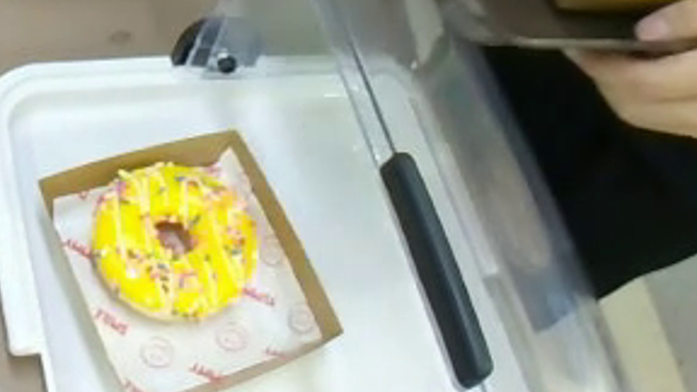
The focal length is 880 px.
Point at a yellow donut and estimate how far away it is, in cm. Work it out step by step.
Pixel: (165, 204)
Endpoints: (93, 240), (255, 240)
Size in pixels = 255 − 93 = 162 px
Physical size ≈ 9.3 cm
Distance from the camera = focal length × physical size ÷ size in pixels = 880 × 9.3 ÷ 162 = 50.5 cm
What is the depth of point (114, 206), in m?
0.48
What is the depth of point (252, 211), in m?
0.52
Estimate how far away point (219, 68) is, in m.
0.54
